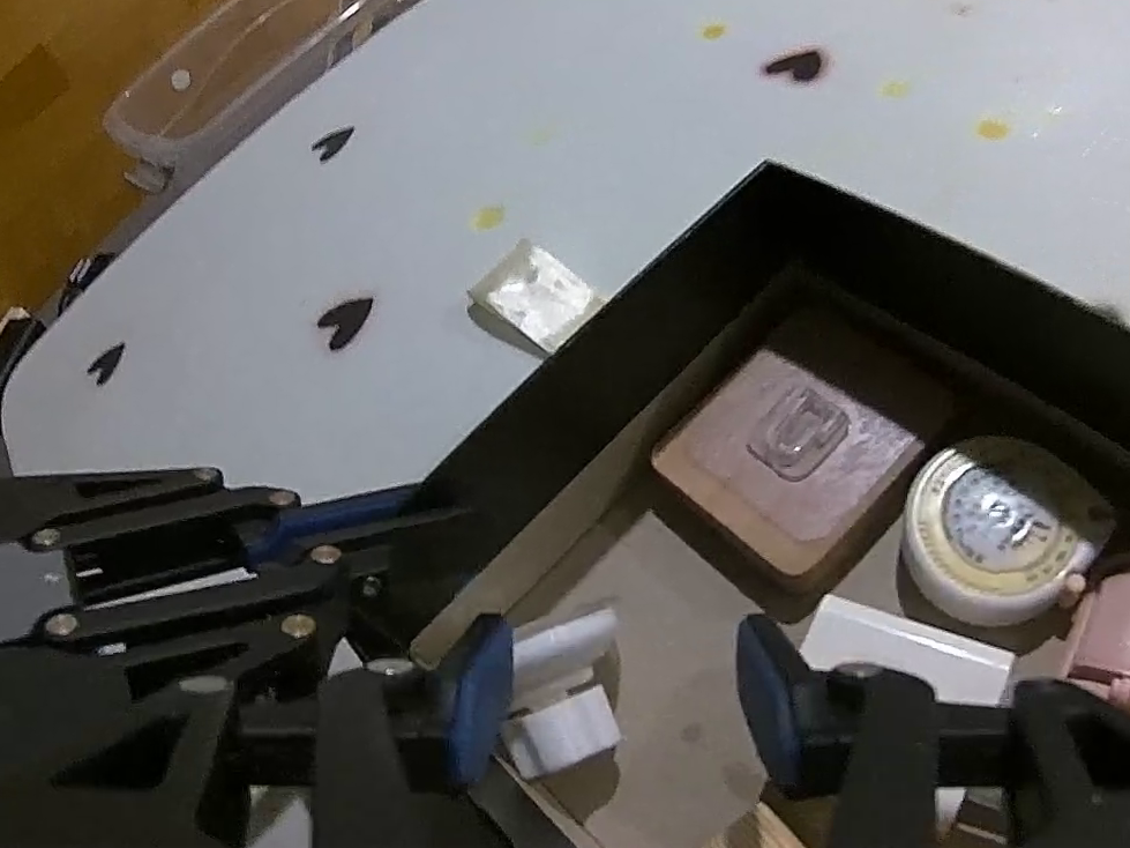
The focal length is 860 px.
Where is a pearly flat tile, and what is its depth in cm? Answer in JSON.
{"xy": [532, 300], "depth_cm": 32.6}
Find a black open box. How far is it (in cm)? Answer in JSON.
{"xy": [948, 272], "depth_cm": 21.2}
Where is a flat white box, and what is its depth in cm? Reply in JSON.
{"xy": [913, 641], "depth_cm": 19.0}
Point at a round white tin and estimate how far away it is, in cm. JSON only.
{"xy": [1000, 532], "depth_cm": 20.9}
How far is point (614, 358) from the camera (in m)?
0.236
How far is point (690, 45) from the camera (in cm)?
40.7
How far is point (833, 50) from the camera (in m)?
0.374
